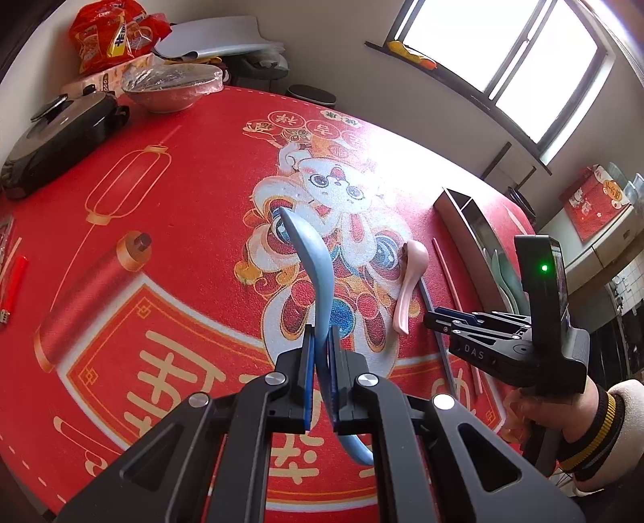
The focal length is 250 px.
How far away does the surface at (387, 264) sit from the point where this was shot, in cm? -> around 27.6 cm
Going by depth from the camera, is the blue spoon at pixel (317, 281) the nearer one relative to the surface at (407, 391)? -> yes
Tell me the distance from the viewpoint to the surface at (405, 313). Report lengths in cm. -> around 23.3 cm
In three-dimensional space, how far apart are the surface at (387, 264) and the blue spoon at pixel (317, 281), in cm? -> around 18.0 cm
